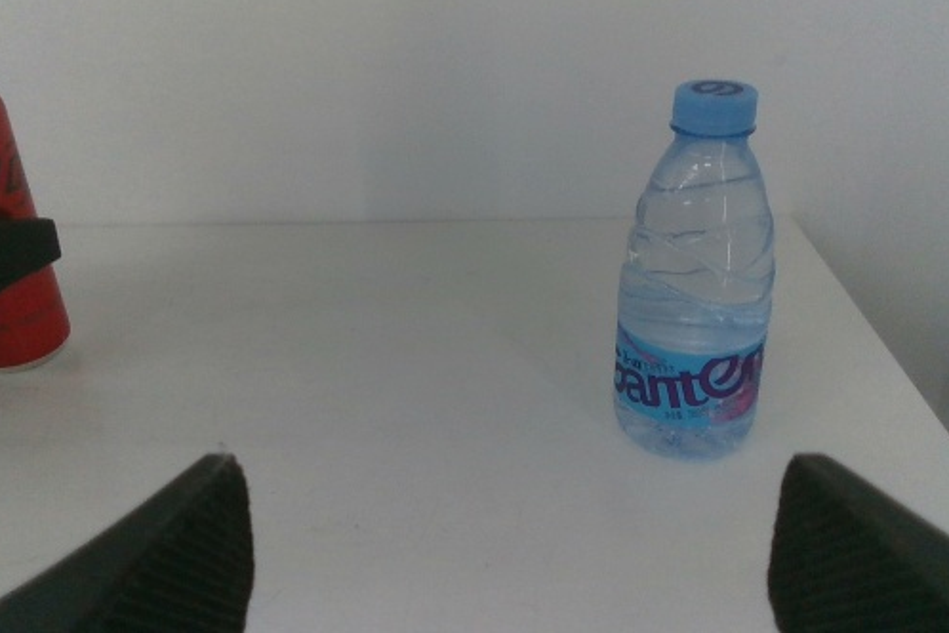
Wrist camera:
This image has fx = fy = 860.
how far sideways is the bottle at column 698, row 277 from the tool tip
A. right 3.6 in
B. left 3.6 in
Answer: A
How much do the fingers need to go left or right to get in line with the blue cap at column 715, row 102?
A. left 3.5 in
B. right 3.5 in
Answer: B
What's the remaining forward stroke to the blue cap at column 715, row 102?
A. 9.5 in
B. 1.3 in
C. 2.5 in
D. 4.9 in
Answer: A
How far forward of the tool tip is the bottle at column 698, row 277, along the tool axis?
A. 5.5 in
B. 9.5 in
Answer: B
